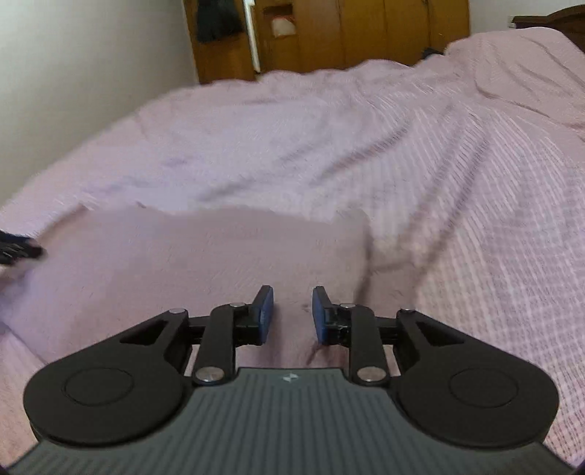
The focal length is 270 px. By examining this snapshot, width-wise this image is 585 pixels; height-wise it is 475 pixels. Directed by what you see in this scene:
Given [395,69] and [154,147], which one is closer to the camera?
[154,147]

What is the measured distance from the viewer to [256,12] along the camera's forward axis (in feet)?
7.495

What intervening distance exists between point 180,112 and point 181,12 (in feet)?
9.761

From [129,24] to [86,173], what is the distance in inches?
98.13

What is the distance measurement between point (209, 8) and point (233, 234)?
10.750 ft

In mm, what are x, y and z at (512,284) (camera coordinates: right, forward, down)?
(198, 185, 50)

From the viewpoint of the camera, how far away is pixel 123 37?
1.709m

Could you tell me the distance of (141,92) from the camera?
7.099 ft

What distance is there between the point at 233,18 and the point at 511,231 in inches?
127.30

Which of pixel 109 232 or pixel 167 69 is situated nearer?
pixel 109 232

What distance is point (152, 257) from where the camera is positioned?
0.240 m

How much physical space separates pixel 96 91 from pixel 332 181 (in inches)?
95.64

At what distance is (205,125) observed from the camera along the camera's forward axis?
2.163 feet

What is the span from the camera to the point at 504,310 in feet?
0.555

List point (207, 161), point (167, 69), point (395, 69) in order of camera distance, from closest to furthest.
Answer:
point (207, 161) → point (395, 69) → point (167, 69)

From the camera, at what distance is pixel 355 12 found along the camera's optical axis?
188.8 centimetres

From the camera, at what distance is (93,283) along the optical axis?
0.806 feet

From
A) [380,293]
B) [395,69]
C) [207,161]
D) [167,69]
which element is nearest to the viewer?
[380,293]

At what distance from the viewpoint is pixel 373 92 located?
2.460 ft

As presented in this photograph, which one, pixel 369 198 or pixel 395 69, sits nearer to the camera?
pixel 369 198

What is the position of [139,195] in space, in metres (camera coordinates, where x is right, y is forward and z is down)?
(-0.253, 0.392, -0.058)

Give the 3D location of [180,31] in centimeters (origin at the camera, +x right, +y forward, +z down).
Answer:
(-141.1, 248.4, -246.6)

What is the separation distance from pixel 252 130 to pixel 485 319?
54.1 cm
